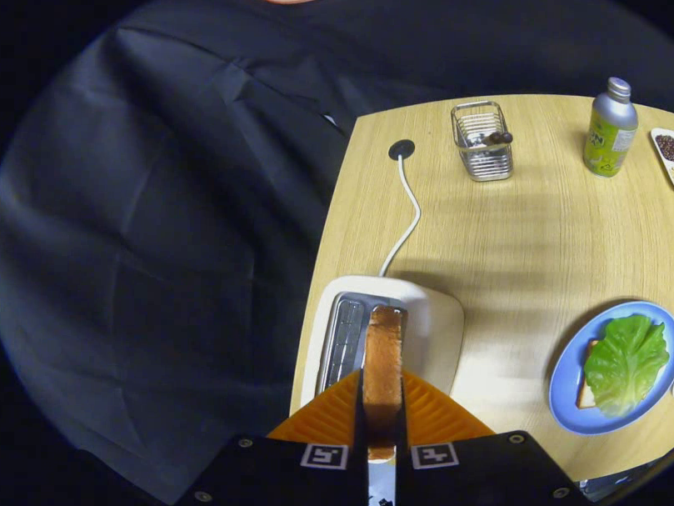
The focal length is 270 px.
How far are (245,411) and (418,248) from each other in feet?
2.34

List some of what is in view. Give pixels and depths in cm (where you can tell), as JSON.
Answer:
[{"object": "table grommet", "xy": [401, 149], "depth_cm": 48.7}, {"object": "white toaster", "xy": [437, 327], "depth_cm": 21.3}, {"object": "wire basket", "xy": [477, 143]}, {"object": "blue plate", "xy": [564, 386], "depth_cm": 19.5}, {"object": "green lettuce leaf", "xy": [626, 361]}, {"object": "green bottle", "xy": [609, 128]}]

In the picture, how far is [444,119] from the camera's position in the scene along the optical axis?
44.7cm

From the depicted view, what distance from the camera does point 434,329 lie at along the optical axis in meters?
0.20

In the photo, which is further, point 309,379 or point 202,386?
point 202,386

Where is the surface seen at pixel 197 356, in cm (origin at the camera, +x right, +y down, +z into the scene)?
(-37.4, 29.6, 59.8)

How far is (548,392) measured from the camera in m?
0.22

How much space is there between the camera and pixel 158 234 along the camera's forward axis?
1.884ft

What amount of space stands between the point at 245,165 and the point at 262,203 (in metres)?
0.15

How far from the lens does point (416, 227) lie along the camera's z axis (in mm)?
414

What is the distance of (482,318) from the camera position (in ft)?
1.01

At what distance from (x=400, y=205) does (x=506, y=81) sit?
41.6 centimetres

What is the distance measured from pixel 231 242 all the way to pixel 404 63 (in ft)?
2.27

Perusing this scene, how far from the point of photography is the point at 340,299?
274 millimetres

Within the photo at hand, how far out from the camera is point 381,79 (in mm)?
595

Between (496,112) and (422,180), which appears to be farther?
(422,180)

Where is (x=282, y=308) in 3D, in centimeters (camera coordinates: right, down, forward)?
(-17.3, 19.4, 81.6)

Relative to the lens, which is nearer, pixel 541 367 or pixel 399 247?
pixel 541 367
